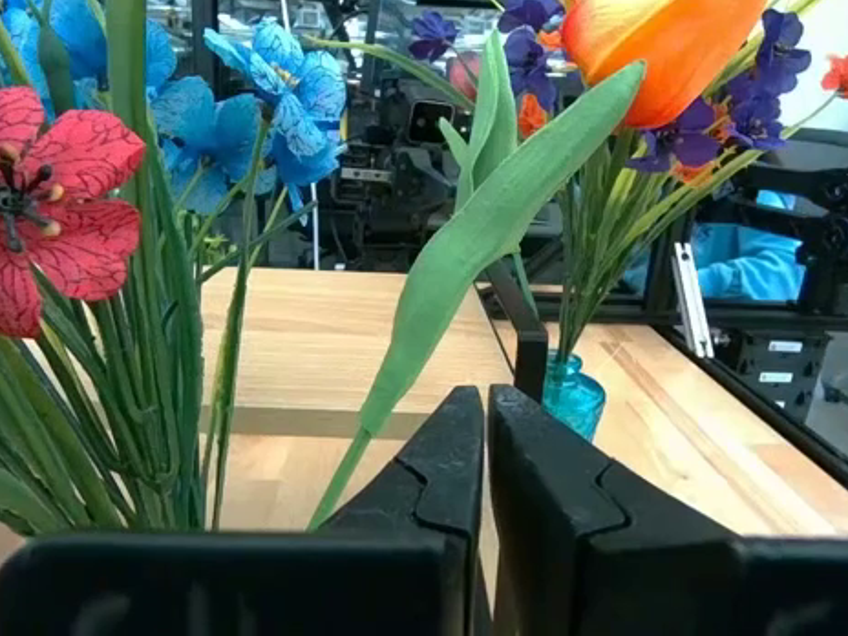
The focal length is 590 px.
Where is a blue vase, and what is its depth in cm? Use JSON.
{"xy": [574, 392], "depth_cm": 39.2}
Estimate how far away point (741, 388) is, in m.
0.616
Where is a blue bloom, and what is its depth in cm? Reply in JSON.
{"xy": [298, 81], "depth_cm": 14.3}
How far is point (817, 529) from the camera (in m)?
0.402
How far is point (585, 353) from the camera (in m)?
0.687
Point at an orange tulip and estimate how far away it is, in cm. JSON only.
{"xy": [671, 22], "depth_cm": 12.1}
